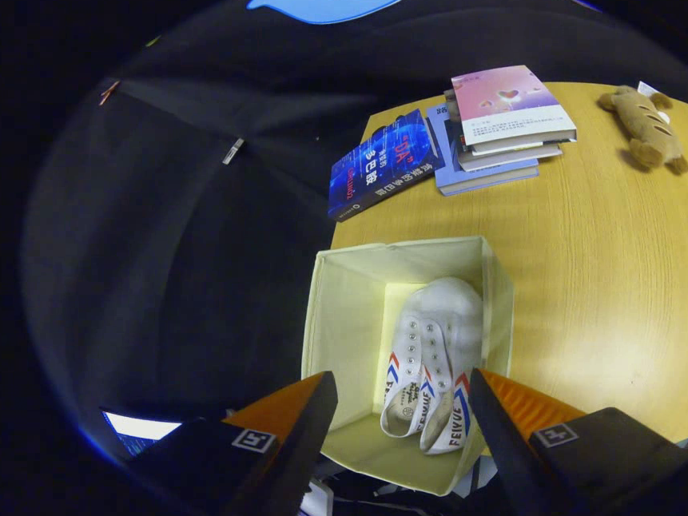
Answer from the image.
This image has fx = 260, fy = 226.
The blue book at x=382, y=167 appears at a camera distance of 444 millimeters.
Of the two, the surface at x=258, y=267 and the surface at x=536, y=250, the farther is the surface at x=258, y=267.
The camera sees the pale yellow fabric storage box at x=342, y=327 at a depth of 324 millimeters.
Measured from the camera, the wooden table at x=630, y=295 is 167 millimeters away.
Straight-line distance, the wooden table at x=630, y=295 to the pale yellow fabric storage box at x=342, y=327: 378 millimeters.
